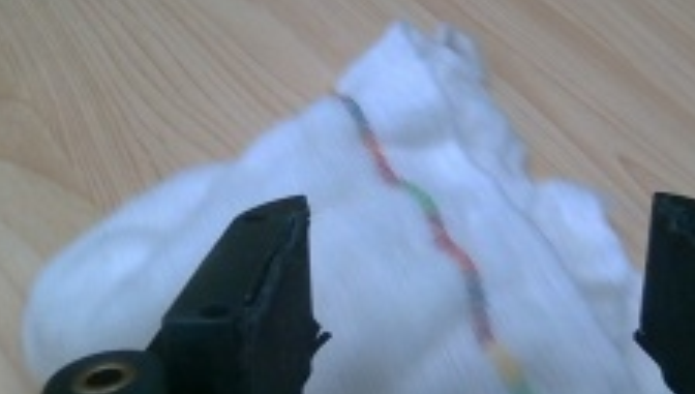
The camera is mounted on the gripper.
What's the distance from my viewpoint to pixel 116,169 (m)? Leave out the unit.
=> 0.238
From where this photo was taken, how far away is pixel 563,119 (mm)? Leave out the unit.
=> 248
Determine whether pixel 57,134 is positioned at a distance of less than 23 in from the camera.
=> Yes.
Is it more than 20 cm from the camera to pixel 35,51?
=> Yes.
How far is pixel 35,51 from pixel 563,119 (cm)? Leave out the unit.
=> 20.3
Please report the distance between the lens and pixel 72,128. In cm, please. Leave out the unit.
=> 24.9
